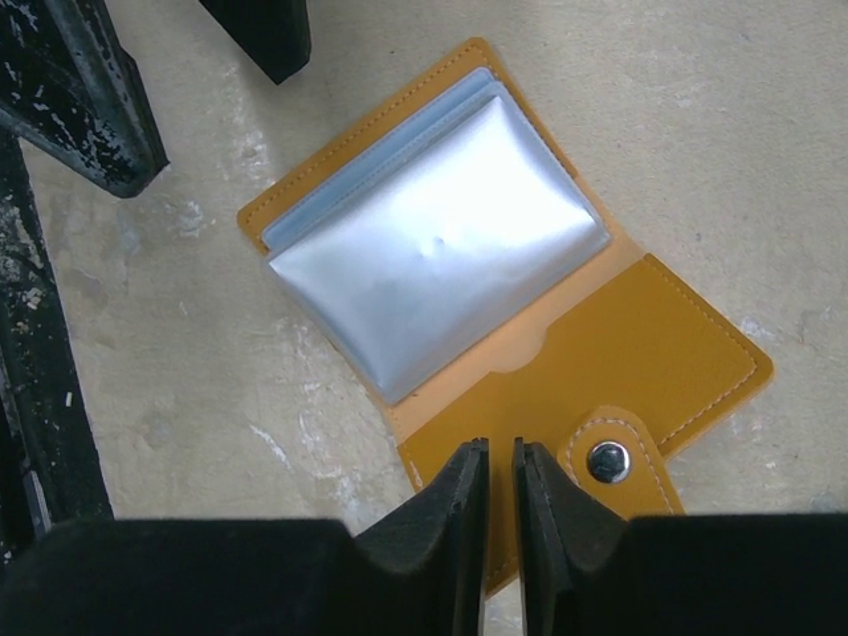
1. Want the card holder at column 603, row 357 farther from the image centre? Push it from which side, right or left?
left
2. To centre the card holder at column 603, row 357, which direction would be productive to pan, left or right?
right
